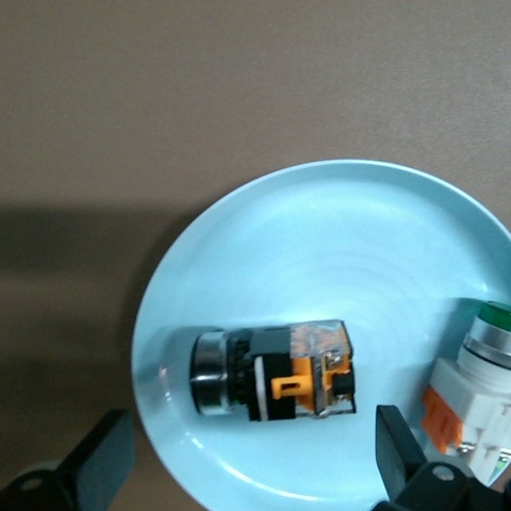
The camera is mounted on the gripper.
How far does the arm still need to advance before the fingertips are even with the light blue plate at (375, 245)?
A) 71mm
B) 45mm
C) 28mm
C
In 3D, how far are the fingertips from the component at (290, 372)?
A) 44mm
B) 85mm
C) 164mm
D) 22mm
D
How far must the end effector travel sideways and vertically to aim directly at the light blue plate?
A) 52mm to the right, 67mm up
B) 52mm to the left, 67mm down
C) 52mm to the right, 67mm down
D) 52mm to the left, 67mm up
A
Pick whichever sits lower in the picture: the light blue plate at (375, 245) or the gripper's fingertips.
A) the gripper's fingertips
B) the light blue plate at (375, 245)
A
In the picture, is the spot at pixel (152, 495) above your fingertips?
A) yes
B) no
B
